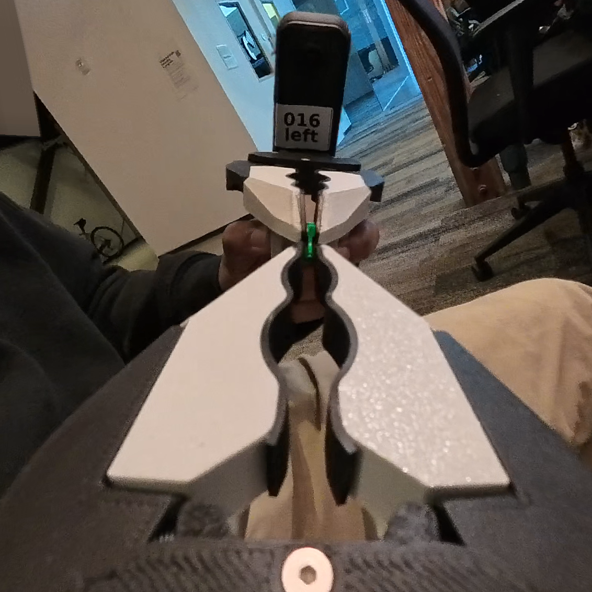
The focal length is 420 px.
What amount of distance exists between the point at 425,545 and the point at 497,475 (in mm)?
19

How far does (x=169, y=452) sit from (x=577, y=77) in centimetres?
113.1

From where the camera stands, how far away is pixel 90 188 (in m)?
4.713

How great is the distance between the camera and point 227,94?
3.983 m

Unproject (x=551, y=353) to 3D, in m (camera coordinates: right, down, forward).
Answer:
(0.199, 0.045, 0.321)

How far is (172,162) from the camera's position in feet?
14.306

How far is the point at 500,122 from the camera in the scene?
990mm

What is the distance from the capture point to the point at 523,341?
1.078 feet

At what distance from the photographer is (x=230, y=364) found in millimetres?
86

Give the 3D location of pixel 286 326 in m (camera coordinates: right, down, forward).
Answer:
(-0.002, 0.008, 0.107)

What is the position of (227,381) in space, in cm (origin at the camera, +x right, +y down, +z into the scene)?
(-1.3, 1.6, 8.2)

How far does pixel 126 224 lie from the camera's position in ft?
16.562

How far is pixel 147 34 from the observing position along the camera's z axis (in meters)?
3.794

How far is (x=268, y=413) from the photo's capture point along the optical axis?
0.075 meters
